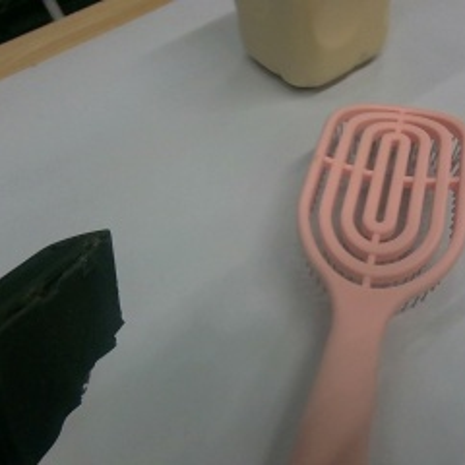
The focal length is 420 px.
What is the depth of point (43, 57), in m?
0.365
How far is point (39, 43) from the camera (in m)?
0.380
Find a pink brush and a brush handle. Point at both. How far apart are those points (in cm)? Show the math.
Pink brush: pixel (386, 192), depth ≈ 19.7 cm
Brush handle: pixel (334, 429), depth ≈ 14.1 cm
Offset across the image ≈ 9.0 cm
Depth offset = 19.7 - 14.1 = 5.6 cm
Total distance = √(offset across the image² + depth offset²) = √(9.0² + 5.6²) = 10.6 cm
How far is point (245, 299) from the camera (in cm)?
20.2
